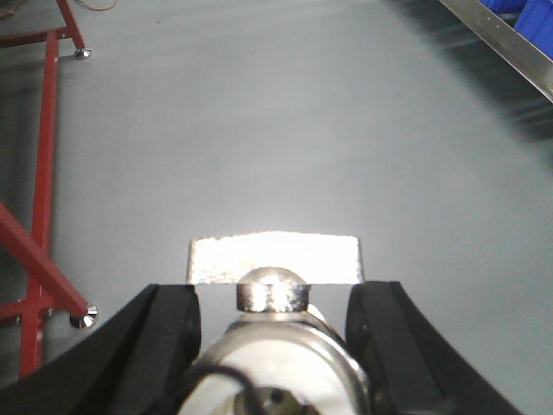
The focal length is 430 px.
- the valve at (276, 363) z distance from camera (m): 0.12
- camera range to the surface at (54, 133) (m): 1.46
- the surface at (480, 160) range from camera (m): 1.59
